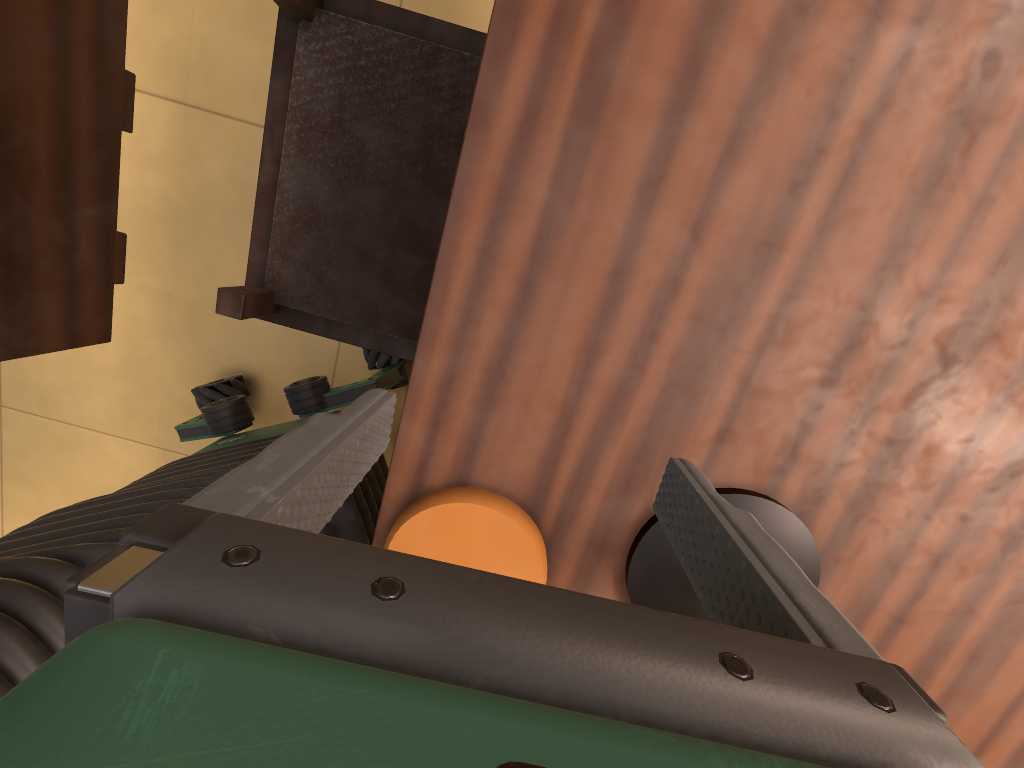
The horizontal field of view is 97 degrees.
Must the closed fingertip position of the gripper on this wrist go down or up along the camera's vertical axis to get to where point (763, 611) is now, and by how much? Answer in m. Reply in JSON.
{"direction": "down", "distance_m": 0.026}

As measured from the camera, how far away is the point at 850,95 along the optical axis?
0.341 metres

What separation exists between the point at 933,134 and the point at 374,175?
0.581m

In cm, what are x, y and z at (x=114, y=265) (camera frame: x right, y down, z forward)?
(-37.3, -11.1, 42.7)

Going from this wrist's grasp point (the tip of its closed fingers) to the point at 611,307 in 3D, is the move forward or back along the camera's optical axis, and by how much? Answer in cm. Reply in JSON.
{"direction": "forward", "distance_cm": 20.3}

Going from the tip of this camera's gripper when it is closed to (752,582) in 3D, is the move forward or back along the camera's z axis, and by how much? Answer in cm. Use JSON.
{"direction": "back", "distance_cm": 7.0}

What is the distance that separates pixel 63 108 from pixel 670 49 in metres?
0.462

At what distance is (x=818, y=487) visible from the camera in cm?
42.0

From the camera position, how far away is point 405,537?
42.4 cm

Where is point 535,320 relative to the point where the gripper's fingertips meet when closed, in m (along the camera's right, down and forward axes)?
(0.014, -0.082, 0.208)

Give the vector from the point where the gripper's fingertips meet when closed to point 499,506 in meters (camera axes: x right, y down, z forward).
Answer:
(-0.018, 0.085, 0.234)

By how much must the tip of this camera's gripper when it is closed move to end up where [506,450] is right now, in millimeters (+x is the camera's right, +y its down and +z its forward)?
(-11, 34, 239)

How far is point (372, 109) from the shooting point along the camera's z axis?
595 millimetres

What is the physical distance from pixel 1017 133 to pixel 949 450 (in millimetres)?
257

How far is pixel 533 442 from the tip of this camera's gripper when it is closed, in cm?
23.8

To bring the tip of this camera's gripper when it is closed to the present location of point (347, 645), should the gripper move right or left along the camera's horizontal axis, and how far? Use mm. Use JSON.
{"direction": "left", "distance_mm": 26}

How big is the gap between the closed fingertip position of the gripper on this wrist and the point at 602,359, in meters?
0.232

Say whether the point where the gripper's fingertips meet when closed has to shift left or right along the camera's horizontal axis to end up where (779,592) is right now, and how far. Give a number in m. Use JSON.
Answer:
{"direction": "right", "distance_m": 0.056}

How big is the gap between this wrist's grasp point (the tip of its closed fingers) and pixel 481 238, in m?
0.245

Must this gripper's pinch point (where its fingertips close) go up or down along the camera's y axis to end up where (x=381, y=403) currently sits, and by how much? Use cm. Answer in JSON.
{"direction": "up", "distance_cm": 2.0}
